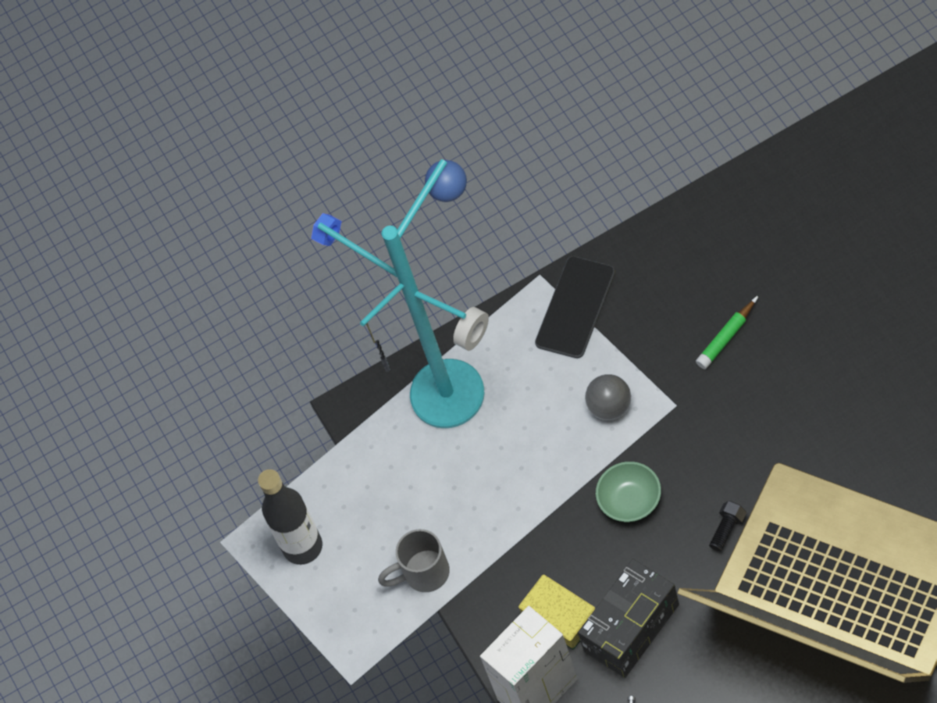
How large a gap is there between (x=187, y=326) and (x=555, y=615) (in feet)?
4.291

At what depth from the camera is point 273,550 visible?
4.381 metres

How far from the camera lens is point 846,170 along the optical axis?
4.520 m

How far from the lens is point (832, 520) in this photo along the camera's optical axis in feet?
13.969

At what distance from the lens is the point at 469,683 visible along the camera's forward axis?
16.178ft

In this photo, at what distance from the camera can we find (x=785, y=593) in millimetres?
4219

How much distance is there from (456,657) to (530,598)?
734 mm

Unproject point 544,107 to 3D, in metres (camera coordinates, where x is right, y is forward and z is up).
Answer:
(0.135, 5.402, 0.432)

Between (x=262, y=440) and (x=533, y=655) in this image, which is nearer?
(x=533, y=655)

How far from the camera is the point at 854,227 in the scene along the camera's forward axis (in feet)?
14.680

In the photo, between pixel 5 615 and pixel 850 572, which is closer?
pixel 850 572

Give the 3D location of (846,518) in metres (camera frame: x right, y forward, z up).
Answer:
(0.528, 4.256, -0.233)

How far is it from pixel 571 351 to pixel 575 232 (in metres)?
0.861

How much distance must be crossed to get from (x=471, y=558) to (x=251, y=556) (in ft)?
1.049

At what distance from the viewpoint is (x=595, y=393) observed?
4.346 metres

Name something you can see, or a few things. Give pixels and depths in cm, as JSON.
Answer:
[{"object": "nut", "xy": [322, 234], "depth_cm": 417.3}, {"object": "ball", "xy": [447, 182], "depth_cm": 406.5}]

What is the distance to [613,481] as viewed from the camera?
4337 mm

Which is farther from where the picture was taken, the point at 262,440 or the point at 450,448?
the point at 262,440
